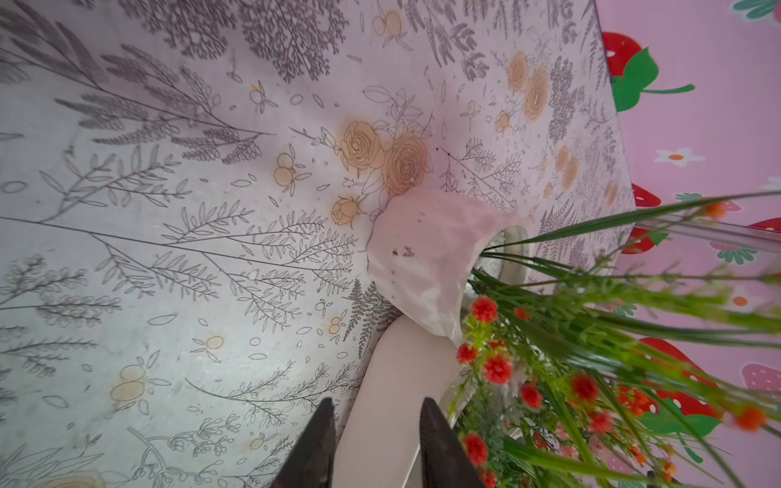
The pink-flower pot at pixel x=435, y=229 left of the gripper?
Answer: Nope
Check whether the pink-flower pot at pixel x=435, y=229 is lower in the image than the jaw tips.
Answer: Nope
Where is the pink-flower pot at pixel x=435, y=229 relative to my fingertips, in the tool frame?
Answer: 3.1 cm to the right; 2.8 cm up; 8.5 cm forward
